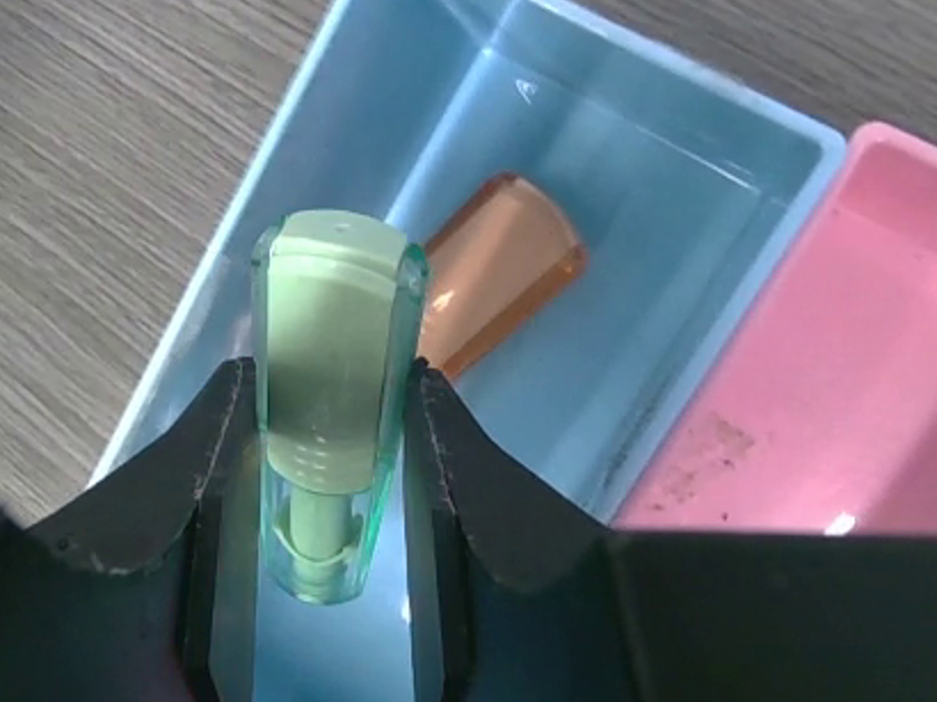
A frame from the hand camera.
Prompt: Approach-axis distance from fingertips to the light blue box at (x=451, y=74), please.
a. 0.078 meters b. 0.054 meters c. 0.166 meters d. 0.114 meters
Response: a

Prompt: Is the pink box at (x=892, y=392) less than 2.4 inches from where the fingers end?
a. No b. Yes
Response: a

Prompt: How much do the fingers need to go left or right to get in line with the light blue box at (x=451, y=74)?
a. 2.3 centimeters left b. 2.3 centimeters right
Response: b

